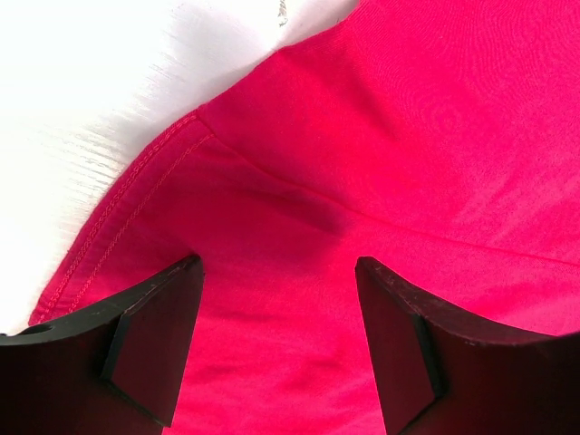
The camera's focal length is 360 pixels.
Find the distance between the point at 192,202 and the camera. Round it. ~0.14 m.
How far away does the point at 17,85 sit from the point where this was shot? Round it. ~0.11 m.
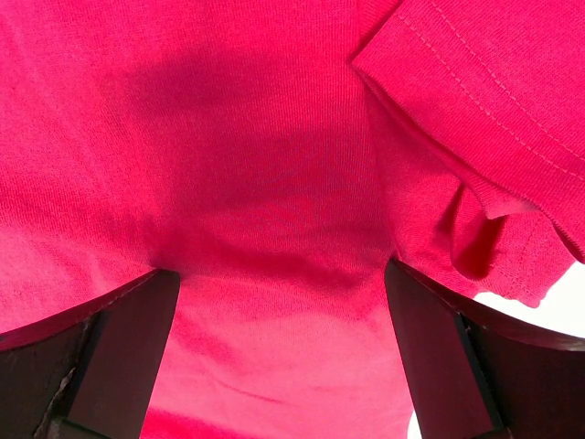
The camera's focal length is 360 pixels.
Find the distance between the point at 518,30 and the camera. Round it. ~0.10 m.
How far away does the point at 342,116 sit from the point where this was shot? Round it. ~0.11 m.
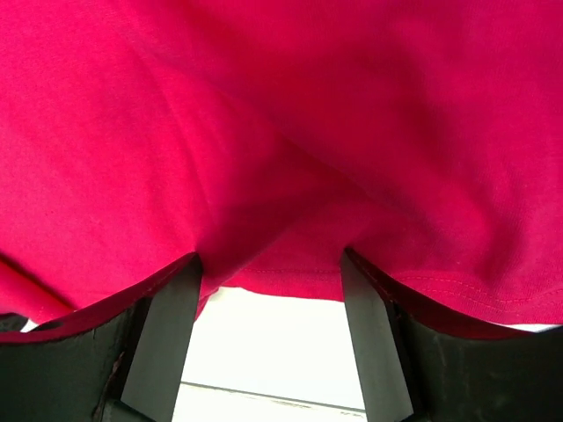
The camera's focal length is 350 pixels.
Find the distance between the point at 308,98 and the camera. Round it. ~0.10 m.
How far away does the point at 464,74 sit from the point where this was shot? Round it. ~0.09 m.
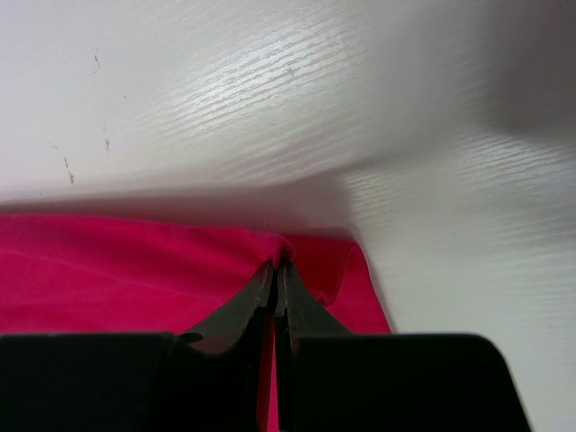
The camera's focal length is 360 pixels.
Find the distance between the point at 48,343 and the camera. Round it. ~0.03 m.
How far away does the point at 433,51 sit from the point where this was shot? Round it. ~0.14 m.
